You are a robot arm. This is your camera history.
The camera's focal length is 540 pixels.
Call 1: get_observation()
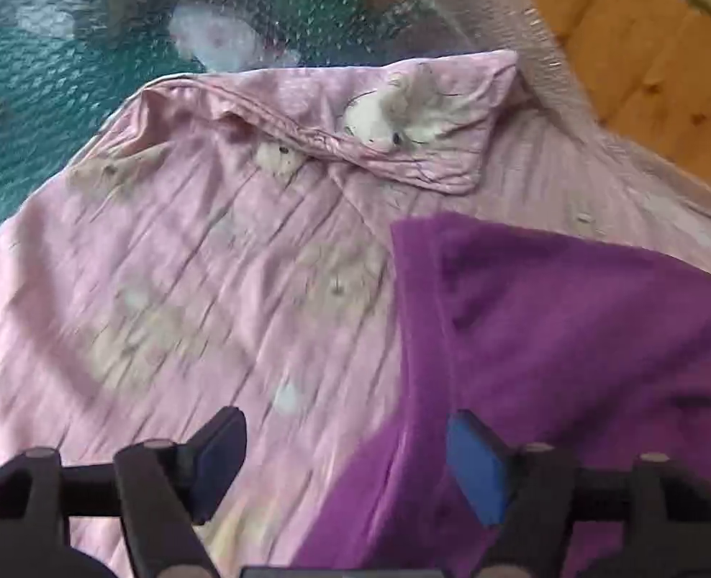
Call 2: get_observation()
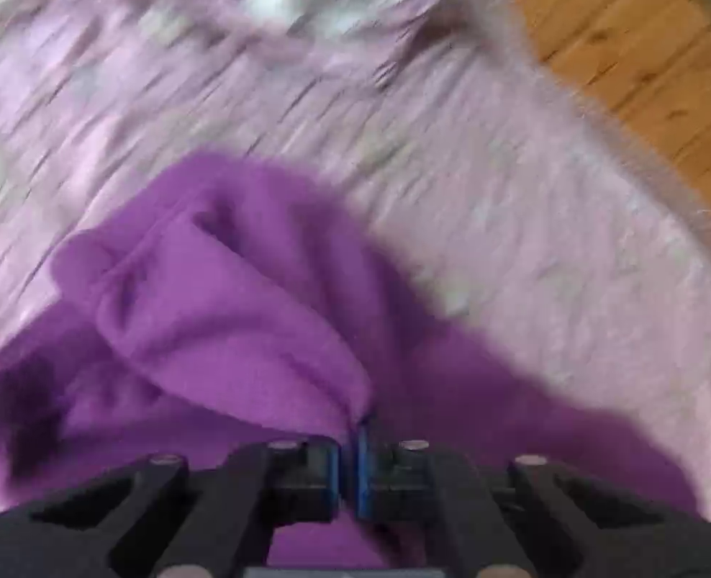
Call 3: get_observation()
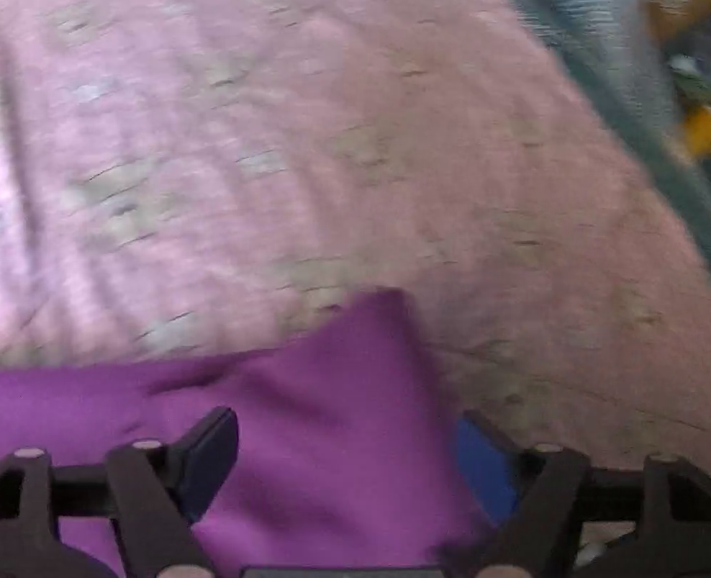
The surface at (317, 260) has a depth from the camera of 27.7cm.
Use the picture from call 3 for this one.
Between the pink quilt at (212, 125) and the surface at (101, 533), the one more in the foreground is the surface at (101, 533).
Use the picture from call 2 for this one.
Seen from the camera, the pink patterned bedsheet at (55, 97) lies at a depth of 22.3cm.
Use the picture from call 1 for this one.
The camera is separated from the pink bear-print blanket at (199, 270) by 29.9cm.
